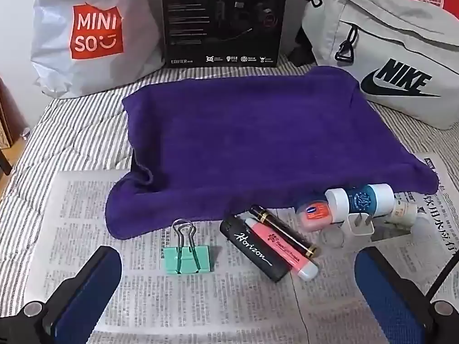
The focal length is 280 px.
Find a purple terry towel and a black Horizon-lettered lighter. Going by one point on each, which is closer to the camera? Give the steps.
Purple terry towel: pixel (219, 147), depth ≈ 34.6 cm
Black Horizon-lettered lighter: pixel (236, 231), depth ≈ 26.1 cm
Comparison: 26.1 < 34.6
Closer to the camera: black Horizon-lettered lighter
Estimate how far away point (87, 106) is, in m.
0.41
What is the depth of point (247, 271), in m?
0.25
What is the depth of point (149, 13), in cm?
38.7
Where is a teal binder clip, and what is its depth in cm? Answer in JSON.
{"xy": [191, 258], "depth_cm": 23.7}
